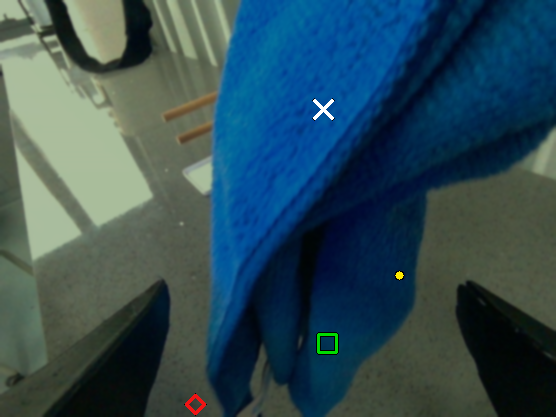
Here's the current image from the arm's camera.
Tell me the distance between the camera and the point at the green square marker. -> Approximately 4.0 inches.
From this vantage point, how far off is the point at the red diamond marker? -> Approximately 13.4 inches.
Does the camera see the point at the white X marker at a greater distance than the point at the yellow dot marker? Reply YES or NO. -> NO.
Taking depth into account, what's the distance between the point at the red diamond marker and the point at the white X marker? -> Approximately 14.1 inches.
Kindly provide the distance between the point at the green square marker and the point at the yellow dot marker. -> Approximately 1.2 inches.
